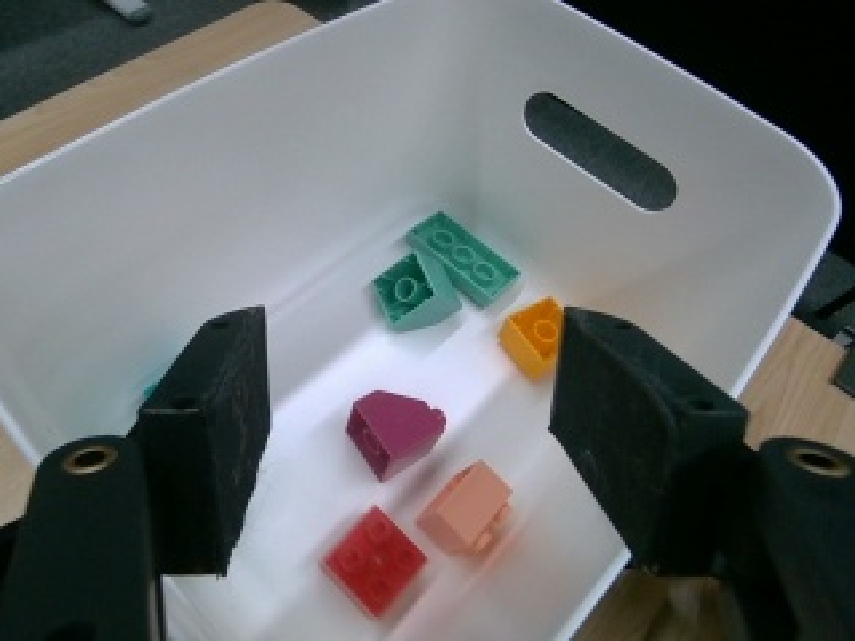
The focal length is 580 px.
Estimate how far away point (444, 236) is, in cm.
34.4
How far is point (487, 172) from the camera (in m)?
0.32
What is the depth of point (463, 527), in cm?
23.6
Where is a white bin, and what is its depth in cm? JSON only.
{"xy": [244, 196], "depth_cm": 24.5}
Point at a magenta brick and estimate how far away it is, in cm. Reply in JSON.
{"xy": [396, 425], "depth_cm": 25.3}
